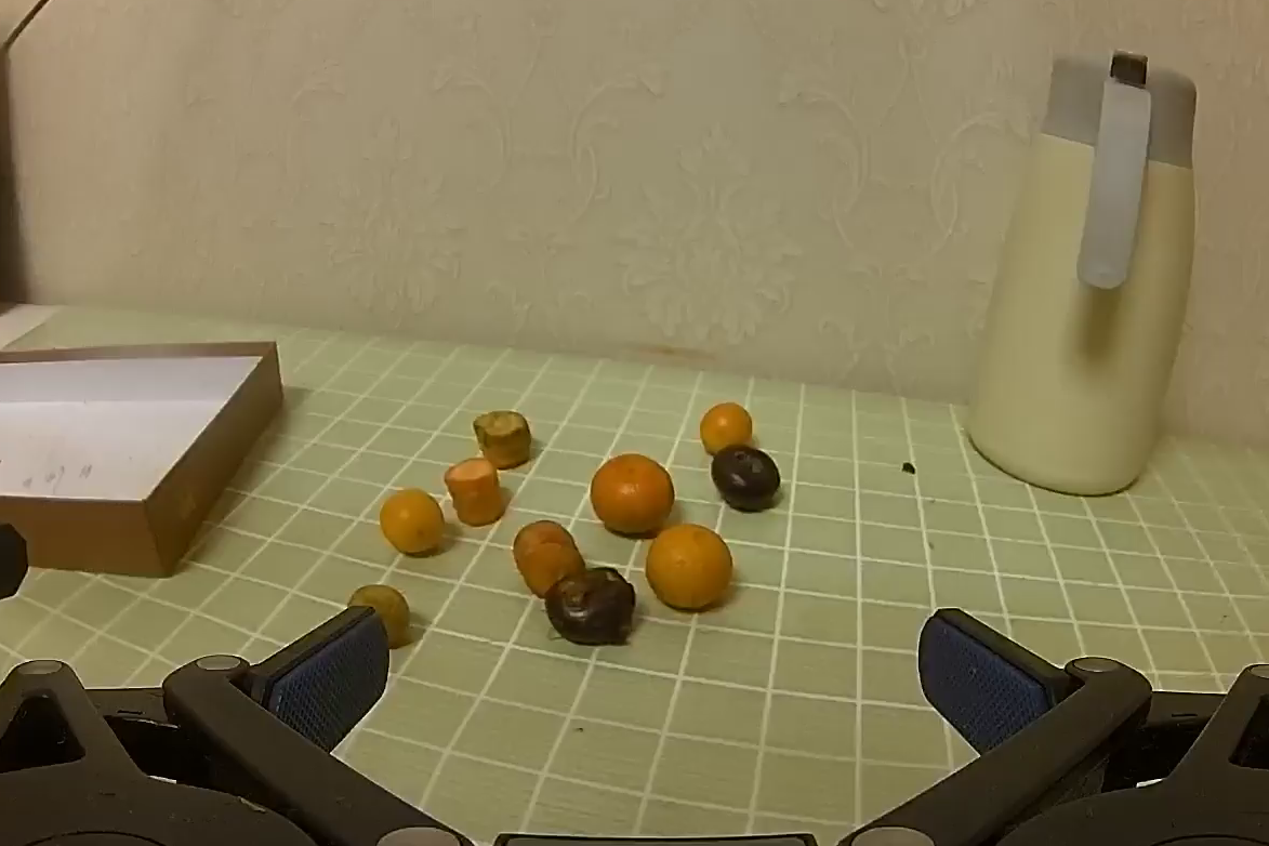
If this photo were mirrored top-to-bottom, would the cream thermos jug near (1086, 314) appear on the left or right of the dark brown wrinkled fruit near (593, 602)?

right

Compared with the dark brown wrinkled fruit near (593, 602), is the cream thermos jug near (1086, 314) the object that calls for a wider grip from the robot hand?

yes

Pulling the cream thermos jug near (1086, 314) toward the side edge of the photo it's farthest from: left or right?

left

